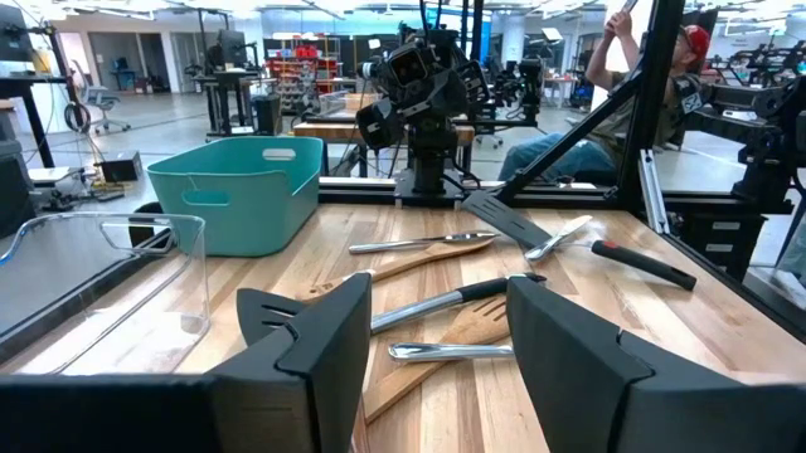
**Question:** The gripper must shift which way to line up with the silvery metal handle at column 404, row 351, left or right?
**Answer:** left

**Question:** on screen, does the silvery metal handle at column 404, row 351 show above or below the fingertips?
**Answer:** below

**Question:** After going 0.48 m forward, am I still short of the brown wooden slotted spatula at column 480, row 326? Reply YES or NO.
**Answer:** NO

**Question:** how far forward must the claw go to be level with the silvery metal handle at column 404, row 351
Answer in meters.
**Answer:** 0.199 m

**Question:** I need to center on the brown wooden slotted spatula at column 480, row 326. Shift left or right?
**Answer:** right

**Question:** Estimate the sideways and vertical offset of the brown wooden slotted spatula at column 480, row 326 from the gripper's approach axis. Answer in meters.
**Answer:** 0.061 m to the right; 0.166 m down

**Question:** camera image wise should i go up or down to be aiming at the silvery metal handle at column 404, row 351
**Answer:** down

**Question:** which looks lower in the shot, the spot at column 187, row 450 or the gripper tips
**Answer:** the spot at column 187, row 450

